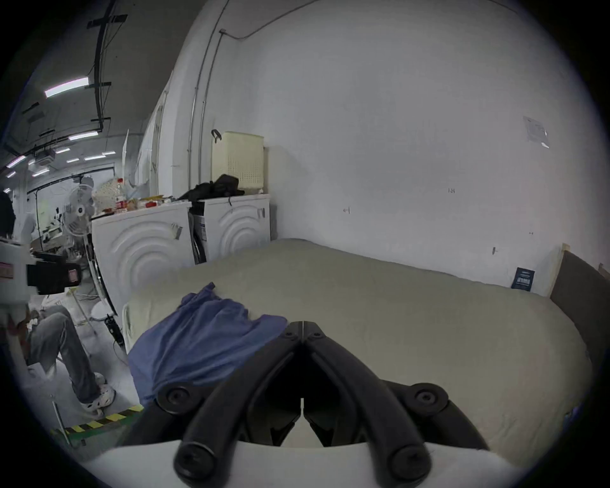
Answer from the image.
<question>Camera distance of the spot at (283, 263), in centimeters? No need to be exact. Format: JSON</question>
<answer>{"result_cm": 91}</answer>
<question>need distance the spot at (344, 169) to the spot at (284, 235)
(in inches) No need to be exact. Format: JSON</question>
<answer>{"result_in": 29}</answer>
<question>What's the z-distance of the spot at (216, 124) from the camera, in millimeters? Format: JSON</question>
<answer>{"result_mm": 1547}</answer>
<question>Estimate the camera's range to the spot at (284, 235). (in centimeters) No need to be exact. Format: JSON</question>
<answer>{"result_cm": 152}</answer>
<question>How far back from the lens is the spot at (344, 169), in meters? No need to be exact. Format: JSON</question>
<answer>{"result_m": 1.09}</answer>
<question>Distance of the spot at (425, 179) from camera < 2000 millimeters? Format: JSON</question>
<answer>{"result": true}</answer>
